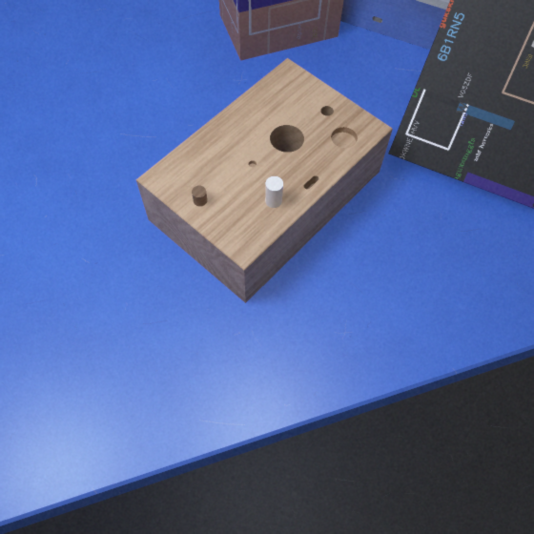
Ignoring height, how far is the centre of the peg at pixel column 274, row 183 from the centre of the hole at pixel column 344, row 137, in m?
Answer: 0.068
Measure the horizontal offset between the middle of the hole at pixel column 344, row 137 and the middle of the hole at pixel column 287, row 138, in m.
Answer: 0.037
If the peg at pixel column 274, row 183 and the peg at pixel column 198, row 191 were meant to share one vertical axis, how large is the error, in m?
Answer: 0.045
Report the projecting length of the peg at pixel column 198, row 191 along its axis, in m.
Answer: 0.010
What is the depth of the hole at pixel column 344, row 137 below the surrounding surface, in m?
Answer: 0.005
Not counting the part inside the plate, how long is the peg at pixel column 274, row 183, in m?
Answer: 0.018
